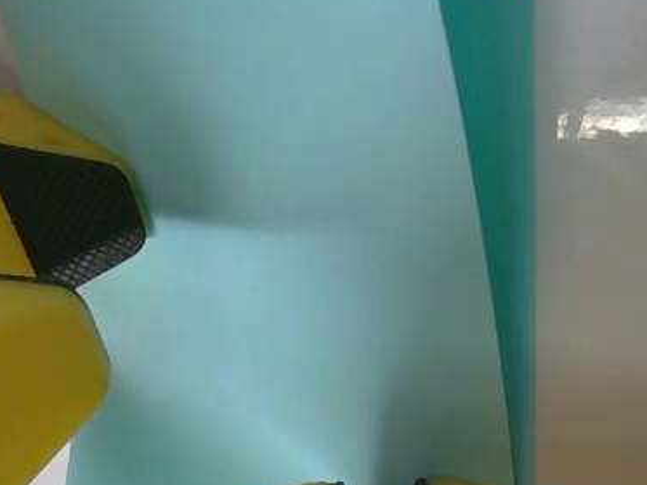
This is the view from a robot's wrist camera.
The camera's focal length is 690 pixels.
Does point (x=73, y=458) appear closer to the camera than point (x=98, y=2) in this picture? No
camera to point (x=321, y=200) distance pls
I need it in cm. Just the number. 9.2
How far from the camera would you say point (x=581, y=200) is (cm)? Just the number. 6.8
